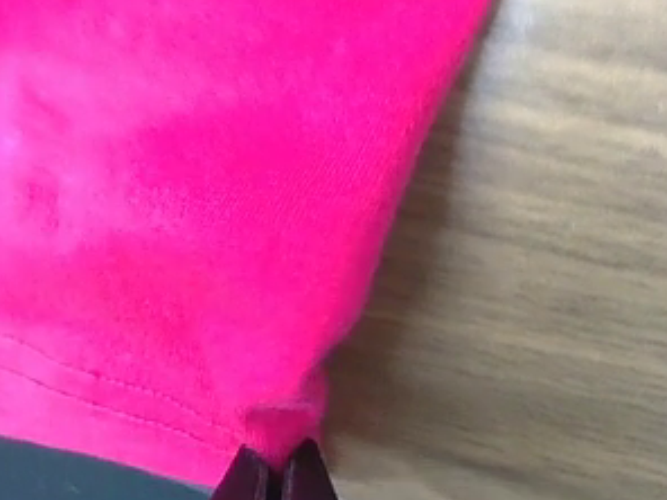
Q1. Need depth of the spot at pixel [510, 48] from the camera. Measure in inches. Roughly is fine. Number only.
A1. 5

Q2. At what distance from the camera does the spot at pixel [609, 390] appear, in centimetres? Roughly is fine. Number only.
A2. 13

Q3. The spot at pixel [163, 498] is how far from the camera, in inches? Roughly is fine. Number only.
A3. 7

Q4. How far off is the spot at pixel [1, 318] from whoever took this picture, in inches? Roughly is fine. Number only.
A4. 6

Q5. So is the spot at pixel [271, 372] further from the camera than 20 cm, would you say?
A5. No.

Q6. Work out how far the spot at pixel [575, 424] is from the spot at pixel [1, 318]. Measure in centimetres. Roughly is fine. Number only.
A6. 11

